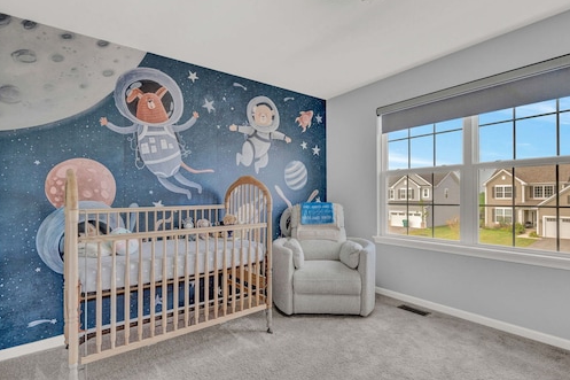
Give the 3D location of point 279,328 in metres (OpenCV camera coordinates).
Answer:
(-0.06, 1.13, 2.49)

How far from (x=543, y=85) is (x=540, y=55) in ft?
0.72

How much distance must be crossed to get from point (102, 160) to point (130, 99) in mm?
568

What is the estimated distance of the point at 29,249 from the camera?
6.77 feet

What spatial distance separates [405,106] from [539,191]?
4.40 feet

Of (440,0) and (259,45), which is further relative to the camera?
(259,45)

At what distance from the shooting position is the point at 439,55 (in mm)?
2883

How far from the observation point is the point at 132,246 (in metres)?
2.12

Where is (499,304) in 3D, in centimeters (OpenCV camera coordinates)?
(174, 93, 260)

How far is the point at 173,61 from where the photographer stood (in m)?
2.73

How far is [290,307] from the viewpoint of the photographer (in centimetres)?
273

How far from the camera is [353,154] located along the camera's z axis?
12.2ft

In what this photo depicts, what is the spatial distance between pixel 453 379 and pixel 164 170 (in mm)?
2591

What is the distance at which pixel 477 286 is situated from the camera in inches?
107

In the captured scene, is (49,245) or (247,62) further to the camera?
(247,62)

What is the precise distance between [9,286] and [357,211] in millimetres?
3266

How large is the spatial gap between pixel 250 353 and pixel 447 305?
1.91 m

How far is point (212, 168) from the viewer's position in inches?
118

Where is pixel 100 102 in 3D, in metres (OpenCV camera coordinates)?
(-1.50, -0.71, 2.35)

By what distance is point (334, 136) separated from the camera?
3.97 m
